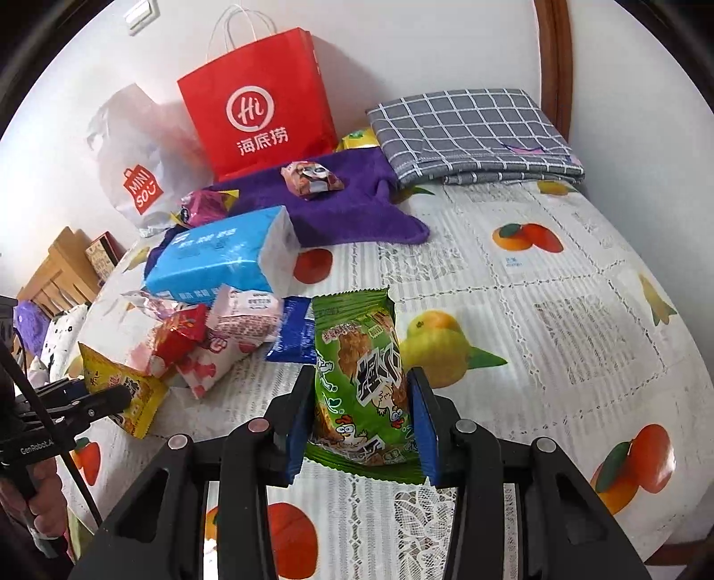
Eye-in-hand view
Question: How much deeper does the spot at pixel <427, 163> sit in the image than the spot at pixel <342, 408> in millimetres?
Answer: 238

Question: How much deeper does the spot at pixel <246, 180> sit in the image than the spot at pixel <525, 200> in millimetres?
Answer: 136

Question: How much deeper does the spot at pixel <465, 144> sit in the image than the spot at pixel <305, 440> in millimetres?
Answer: 266

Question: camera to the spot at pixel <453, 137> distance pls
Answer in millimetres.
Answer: 362

